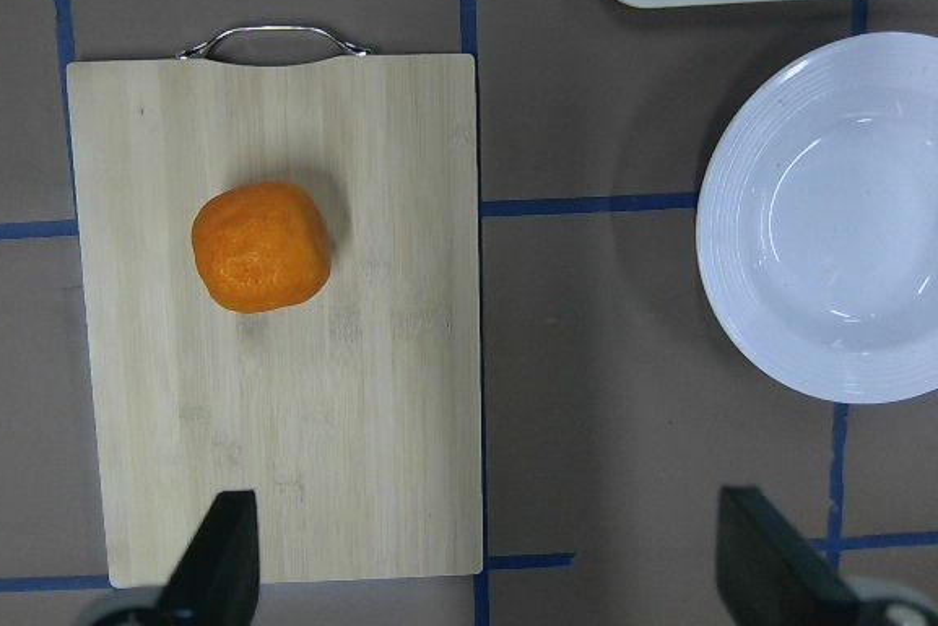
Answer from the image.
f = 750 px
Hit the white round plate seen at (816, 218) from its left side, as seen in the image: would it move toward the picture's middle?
no

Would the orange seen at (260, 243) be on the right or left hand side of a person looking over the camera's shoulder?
left

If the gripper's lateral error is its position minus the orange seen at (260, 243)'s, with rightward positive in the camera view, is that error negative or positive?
positive

